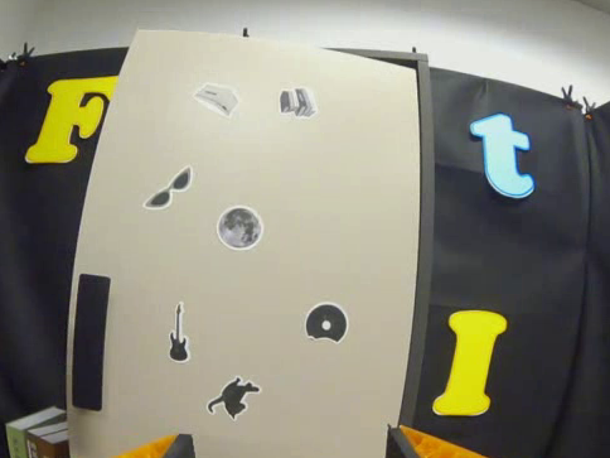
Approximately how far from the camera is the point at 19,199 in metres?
0.917

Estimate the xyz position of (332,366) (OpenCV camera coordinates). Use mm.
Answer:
(30, 165, 407)

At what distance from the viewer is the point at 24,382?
82.1cm

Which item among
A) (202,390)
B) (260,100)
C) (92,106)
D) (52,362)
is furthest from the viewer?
(92,106)

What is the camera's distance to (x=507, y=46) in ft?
3.840

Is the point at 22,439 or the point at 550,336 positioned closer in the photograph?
the point at 22,439

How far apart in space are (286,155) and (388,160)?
0.119m

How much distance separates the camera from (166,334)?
0.397 m

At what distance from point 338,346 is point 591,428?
38.12 inches

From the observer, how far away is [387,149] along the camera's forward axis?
1.520ft

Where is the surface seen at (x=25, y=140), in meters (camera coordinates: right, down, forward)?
(-0.801, -0.306, 0.949)

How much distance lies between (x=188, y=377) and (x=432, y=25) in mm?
1397

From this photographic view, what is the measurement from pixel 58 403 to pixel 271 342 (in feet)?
2.755

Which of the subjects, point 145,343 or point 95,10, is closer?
point 145,343

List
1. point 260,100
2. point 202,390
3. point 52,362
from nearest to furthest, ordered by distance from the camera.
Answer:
1. point 202,390
2. point 260,100
3. point 52,362

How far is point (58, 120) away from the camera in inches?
38.86

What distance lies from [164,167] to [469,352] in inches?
34.41

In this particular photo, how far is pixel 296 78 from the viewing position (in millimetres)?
471

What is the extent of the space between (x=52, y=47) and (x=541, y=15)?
6.037 feet

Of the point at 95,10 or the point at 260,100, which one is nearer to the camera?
the point at 260,100

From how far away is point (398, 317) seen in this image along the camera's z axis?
0.419 meters

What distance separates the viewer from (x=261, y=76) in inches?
18.33

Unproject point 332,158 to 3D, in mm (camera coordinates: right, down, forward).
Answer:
(31, -92, 455)
